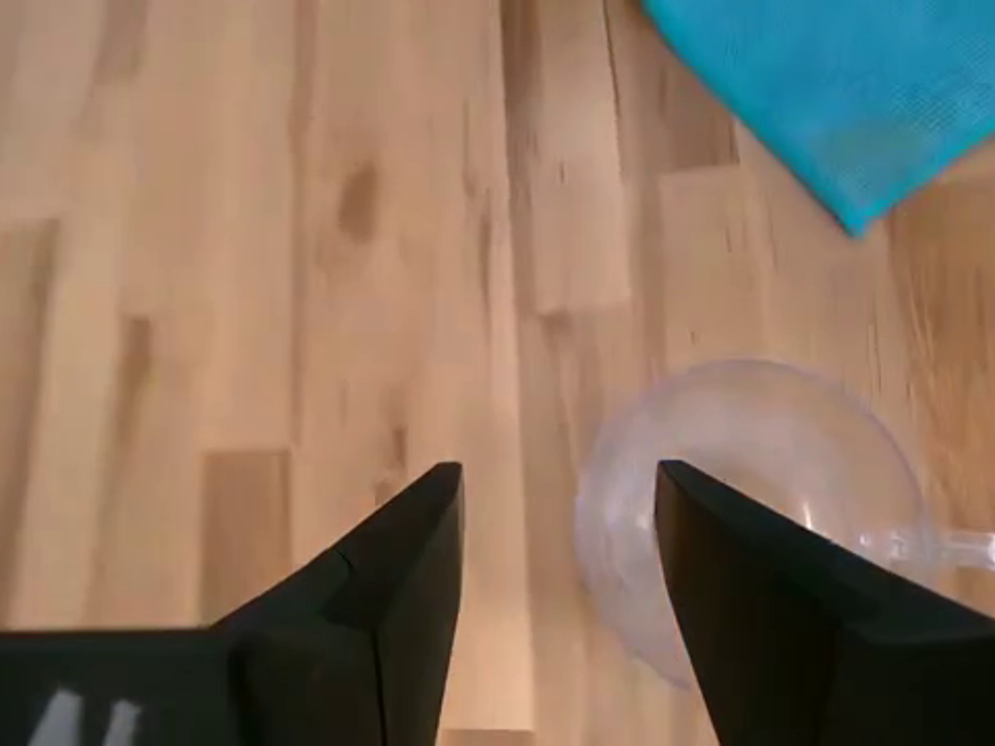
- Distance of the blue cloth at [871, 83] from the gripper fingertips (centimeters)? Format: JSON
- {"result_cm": 22.3}
